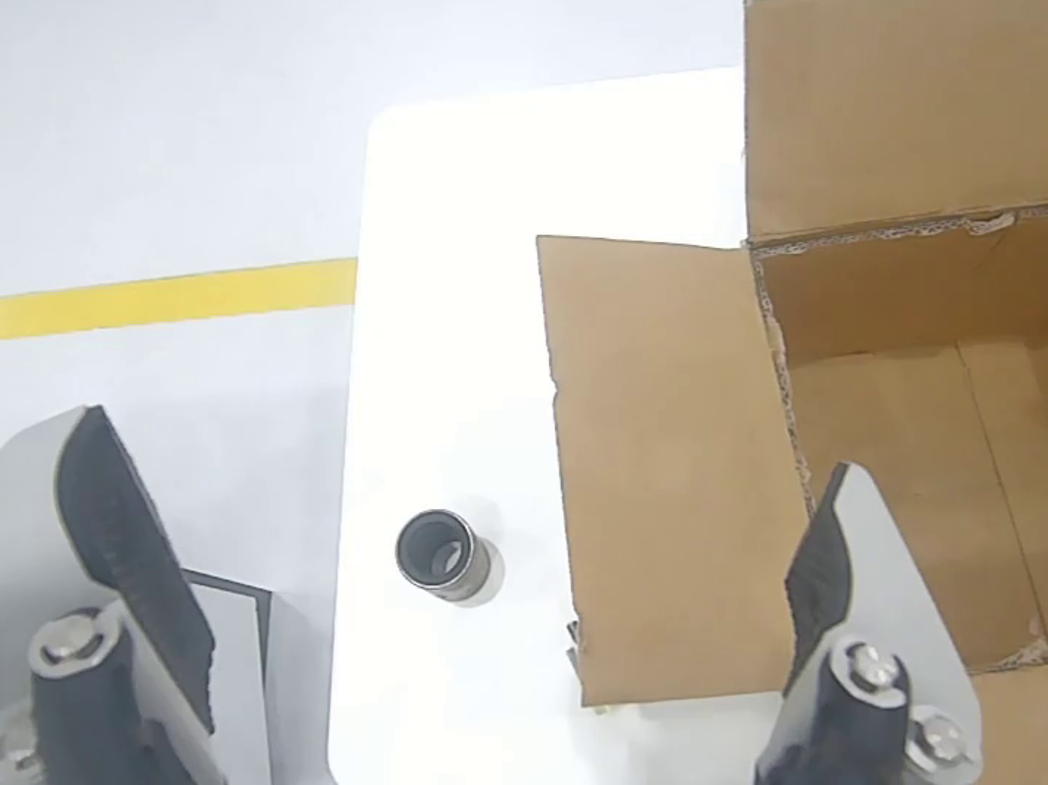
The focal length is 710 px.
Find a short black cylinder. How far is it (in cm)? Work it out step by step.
Pixel: (448, 555)
Endpoints: (414, 585), (470, 529)
Apparent size = sqrt((470 - 414)^2 + (585 - 529)^2) = 79 px
Physical size ≈ 4.9 cm
Distance = focal length * physical size / apparent size = 710 * 4.9 / 79 = 44.0 cm
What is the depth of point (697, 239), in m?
0.573
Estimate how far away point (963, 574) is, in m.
0.458
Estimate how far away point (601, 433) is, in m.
0.324
